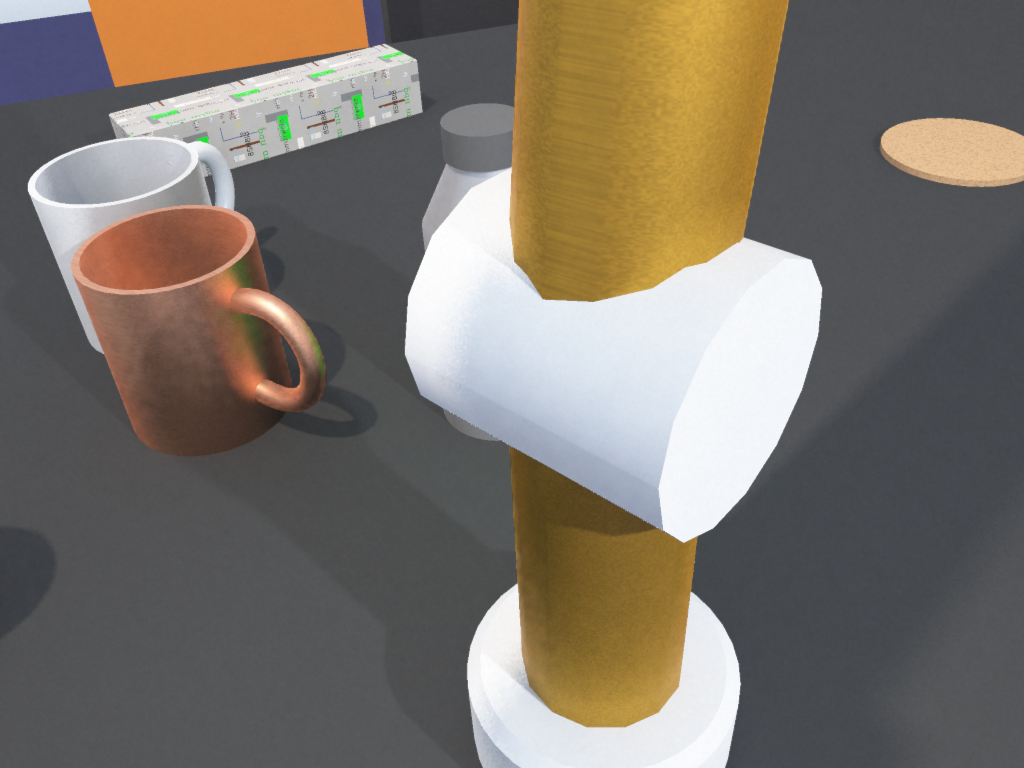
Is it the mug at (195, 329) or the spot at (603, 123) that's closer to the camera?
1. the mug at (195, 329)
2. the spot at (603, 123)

2

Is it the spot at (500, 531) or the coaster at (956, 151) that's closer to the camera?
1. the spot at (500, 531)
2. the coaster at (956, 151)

1

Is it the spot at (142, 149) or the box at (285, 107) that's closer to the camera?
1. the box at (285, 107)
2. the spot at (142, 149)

2

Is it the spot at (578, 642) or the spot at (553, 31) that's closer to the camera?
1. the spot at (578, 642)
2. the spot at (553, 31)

2

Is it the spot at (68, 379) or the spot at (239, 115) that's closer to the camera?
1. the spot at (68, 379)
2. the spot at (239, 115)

1

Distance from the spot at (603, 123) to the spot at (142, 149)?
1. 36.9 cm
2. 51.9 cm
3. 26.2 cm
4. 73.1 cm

1

